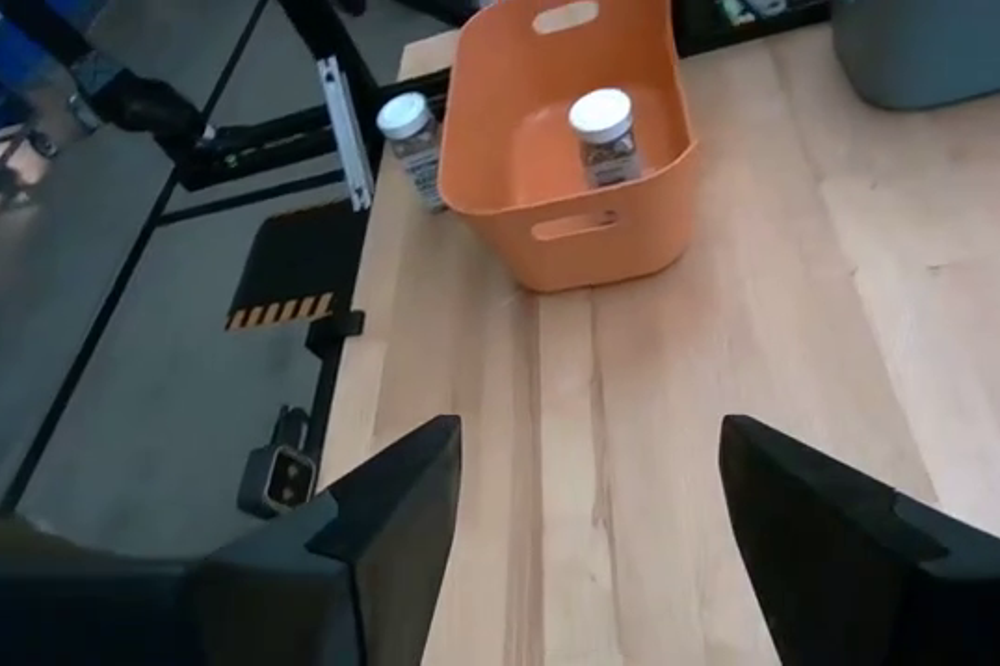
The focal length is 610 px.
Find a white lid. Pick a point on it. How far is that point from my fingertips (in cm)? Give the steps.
Where the fingertips would meet: pixel (592, 436), depth ~ 10.9 cm
White lid: pixel (599, 114), depth ~ 43.6 cm
Forward = object depth - fingertip depth = 43.6 - 10.9 = 32.7 cm
Right of the fingertips ~ 3.7 cm
Down from the fingertips ~ -17.7 cm
Total distance = sqrt(forward**2 + right**2 + down**2) = sqrt(32.7**2 + 3.7**2 + (-17.7)**2) = 37.4 cm
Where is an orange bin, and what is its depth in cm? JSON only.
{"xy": [551, 49], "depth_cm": 58.2}
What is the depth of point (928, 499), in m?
0.340
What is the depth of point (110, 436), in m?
1.828
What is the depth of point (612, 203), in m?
0.393
